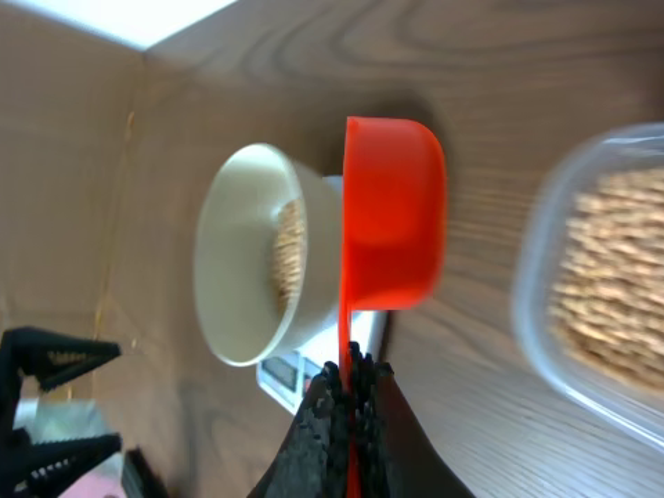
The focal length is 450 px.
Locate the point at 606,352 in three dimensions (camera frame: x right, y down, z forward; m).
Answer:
(0.117, 0.044, 0.188)

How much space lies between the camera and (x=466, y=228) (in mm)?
310

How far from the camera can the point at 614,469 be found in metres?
0.228

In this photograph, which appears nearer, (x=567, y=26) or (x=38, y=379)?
(x=567, y=26)

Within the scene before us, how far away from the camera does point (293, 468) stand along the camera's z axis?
6.4 cm

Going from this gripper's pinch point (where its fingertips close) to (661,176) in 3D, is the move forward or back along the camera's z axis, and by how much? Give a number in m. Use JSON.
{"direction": "forward", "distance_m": 0.084}

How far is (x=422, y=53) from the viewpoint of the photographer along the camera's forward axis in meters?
0.355

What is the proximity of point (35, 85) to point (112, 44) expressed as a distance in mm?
174

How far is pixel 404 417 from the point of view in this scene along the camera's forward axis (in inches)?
2.77

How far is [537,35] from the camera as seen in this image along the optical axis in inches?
11.08

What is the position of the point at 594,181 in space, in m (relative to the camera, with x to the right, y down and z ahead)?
(0.113, -0.029, 0.191)

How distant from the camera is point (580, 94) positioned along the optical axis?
0.258 metres

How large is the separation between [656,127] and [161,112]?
83.3 cm

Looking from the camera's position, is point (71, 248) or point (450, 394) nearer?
point (450, 394)

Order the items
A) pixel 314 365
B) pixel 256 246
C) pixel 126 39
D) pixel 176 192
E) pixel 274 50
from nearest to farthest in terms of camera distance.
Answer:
pixel 314 365, pixel 256 246, pixel 274 50, pixel 176 192, pixel 126 39

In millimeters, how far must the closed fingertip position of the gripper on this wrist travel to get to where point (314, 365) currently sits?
305

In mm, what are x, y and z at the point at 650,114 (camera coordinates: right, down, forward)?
(167, -71, 229)

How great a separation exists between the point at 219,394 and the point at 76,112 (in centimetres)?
71.8

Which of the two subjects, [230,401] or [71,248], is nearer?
[230,401]

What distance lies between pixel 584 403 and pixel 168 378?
647 mm

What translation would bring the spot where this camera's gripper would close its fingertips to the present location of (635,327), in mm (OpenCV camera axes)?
(124, -2, 87)

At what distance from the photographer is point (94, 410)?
3.574 ft

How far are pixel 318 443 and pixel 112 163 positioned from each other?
1071mm

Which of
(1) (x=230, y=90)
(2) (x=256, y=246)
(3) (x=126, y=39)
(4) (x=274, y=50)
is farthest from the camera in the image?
(3) (x=126, y=39)

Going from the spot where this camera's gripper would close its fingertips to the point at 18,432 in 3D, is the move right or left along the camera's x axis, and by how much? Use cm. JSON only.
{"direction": "left", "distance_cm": 24.1}

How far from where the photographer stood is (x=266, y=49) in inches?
21.88

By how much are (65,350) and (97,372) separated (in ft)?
2.412
